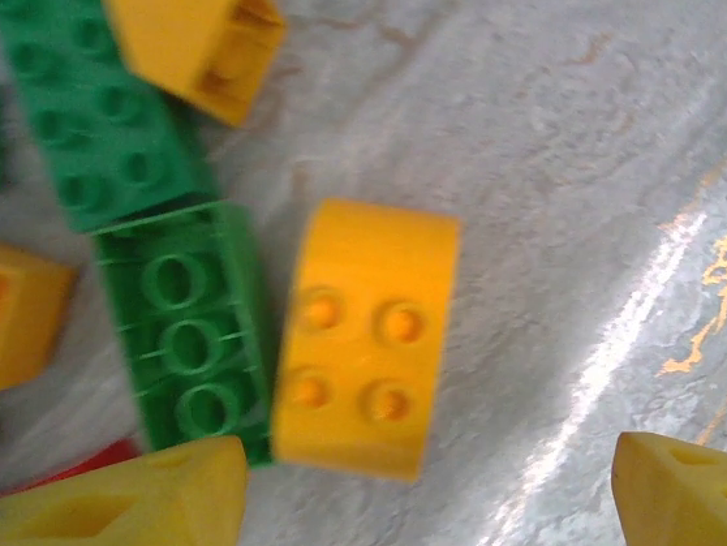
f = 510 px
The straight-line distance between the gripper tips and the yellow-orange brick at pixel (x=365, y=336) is 27 millimetres.
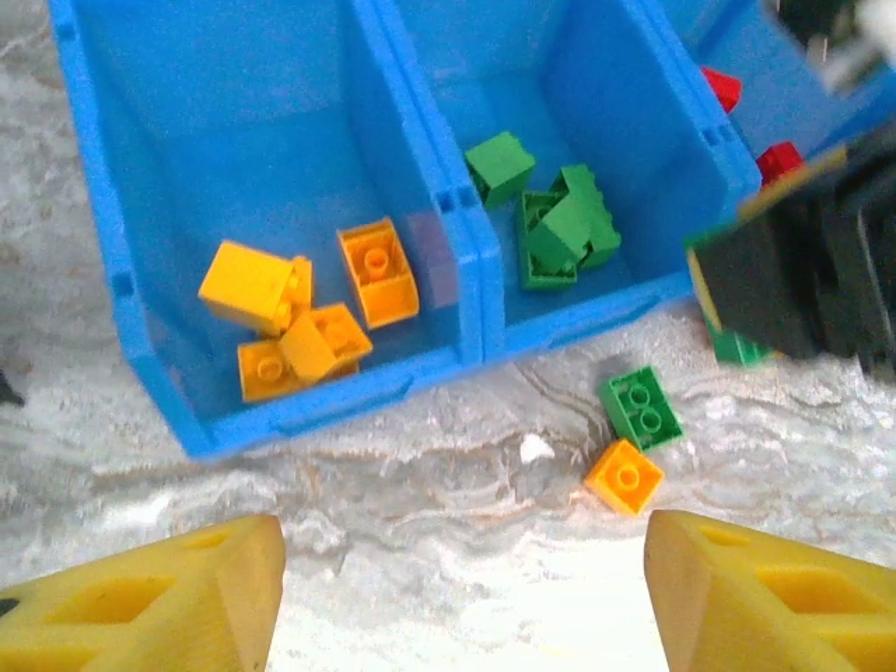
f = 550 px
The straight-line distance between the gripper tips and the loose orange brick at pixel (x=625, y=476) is 257 millimetres.
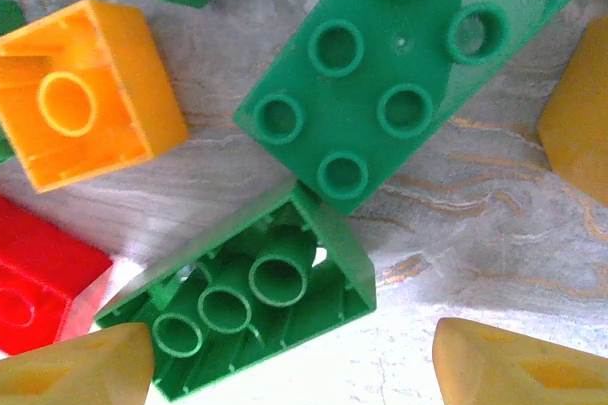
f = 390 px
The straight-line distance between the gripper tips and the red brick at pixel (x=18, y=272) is 71 millimetres.
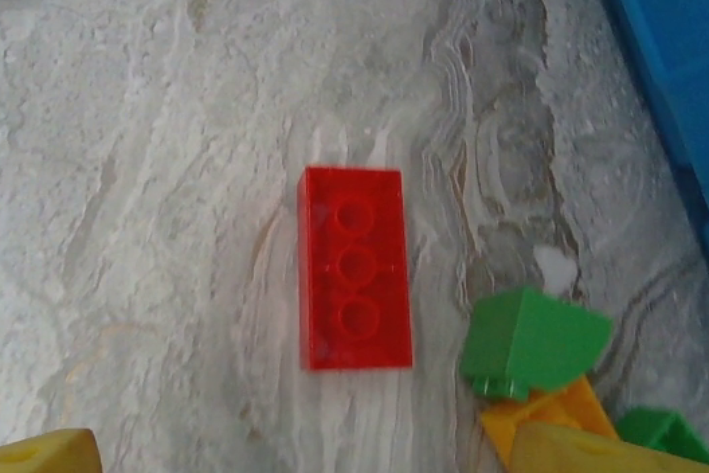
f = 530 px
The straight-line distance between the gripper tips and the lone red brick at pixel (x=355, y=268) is 79 millimetres.
